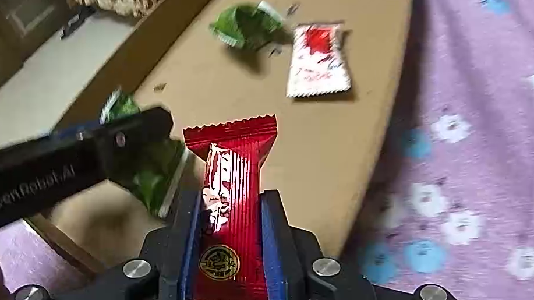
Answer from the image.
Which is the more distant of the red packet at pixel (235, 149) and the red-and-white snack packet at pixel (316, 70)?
the red-and-white snack packet
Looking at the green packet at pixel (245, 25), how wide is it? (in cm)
~4.0 centimeters
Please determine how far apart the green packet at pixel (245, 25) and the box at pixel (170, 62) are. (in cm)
~8.1 centimeters
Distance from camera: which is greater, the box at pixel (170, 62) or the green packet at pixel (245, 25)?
the box
